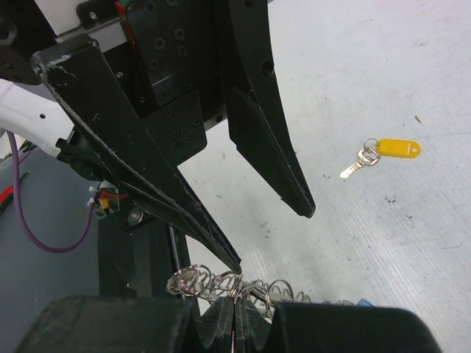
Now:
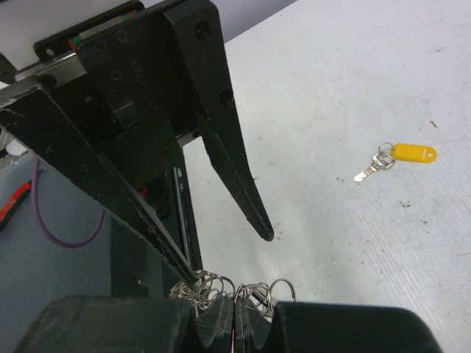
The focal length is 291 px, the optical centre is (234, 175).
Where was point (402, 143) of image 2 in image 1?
[387, 139]
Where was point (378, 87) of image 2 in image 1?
[363, 83]
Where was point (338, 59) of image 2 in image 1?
[322, 55]
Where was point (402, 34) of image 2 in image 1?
[386, 28]
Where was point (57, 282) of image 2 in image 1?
[44, 287]
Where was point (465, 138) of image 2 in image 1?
[448, 132]
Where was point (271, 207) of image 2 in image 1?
[259, 206]
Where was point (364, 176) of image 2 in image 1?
[350, 172]
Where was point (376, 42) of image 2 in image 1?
[360, 37]
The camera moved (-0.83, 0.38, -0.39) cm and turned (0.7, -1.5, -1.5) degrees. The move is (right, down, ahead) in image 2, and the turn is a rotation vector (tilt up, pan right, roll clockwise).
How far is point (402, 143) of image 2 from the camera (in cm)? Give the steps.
Match in image 1: (387, 139)
Lens distortion: small
Corrected for the turn = (387, 139) rotated by (-0.7, 1.5, 1.5) degrees = (398, 146)
Disparity in x = 398 - 402 = -4 px, too small to triangulate
Depth ≈ 34.8 cm
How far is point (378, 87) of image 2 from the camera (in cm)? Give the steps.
Match in image 1: (363, 83)
Lens distortion: small
Corrected for the turn = (363, 83) rotated by (-0.7, 1.5, 1.5) degrees = (374, 89)
Disparity in x = 374 - 378 = -4 px, too small to triangulate
Depth ≈ 40.2 cm
